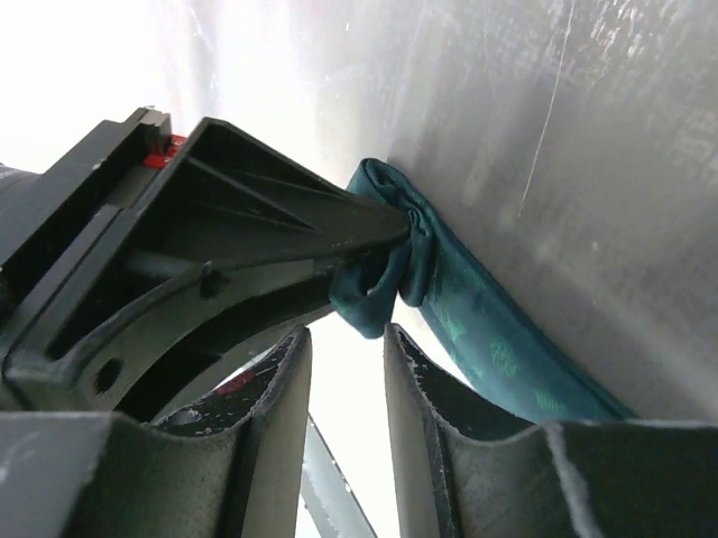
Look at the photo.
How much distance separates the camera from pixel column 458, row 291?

156 mm

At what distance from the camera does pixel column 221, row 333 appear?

147 mm

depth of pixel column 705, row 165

90 mm

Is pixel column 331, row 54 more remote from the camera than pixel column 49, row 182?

yes

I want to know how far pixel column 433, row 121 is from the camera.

154 mm

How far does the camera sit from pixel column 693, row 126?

90 mm

